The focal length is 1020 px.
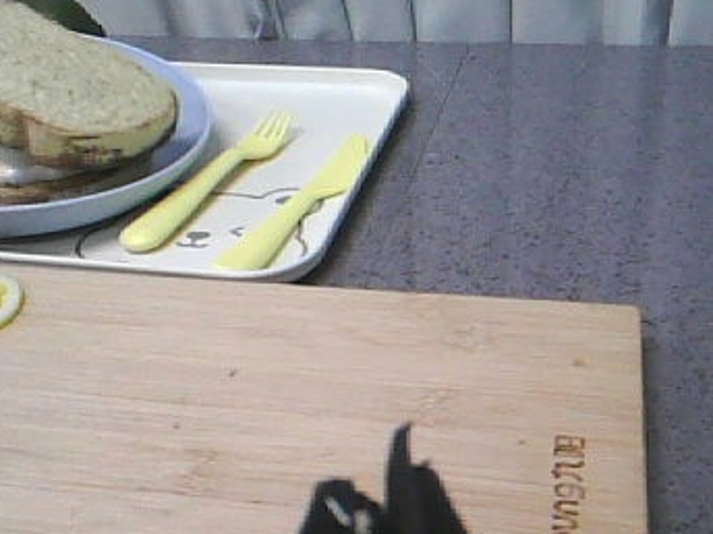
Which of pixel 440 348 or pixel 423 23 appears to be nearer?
pixel 440 348

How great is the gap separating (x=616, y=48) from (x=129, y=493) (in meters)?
0.524

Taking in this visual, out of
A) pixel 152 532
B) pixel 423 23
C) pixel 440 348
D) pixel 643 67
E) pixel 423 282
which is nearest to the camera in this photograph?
pixel 152 532

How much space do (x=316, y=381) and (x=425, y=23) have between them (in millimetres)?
443

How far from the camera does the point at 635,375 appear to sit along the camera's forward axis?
1.205 ft

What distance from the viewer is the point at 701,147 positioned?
57.4 centimetres

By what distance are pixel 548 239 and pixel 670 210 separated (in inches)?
2.76

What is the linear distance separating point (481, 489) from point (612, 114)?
1.184 ft

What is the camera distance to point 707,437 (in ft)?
1.186

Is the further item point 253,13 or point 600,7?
point 253,13

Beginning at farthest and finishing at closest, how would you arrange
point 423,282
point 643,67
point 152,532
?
point 643,67 > point 423,282 > point 152,532

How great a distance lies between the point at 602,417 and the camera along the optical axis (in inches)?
13.69

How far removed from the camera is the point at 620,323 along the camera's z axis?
39.6 centimetres

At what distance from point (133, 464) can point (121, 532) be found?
1.24 inches

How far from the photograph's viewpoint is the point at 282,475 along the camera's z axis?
33.3cm

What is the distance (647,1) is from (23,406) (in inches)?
20.40

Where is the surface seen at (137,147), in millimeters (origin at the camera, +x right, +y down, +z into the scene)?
(-108, -59, 504)

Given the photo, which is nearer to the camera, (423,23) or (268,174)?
(268,174)

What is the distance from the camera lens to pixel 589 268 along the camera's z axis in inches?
18.37

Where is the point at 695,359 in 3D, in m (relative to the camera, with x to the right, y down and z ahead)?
(0.133, 0.036, 0.402)

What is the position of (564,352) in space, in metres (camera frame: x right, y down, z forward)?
(0.078, 0.032, 0.381)

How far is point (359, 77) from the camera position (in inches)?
26.23

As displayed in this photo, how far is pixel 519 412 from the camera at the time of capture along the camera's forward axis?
0.353 m
